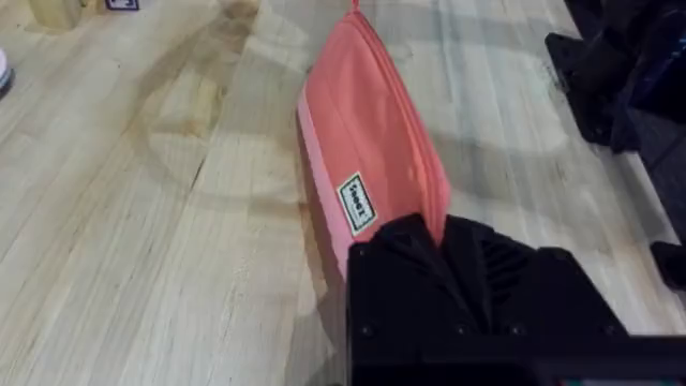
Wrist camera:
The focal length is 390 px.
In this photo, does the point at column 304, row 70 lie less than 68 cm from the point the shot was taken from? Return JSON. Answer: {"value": true}
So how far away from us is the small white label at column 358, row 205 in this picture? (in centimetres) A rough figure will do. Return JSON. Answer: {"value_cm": 22}
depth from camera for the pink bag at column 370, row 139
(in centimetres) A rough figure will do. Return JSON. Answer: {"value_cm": 22}
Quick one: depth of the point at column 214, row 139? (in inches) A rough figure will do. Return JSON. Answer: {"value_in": 13}
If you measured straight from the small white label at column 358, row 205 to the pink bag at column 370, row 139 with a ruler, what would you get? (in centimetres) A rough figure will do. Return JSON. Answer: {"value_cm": 4}
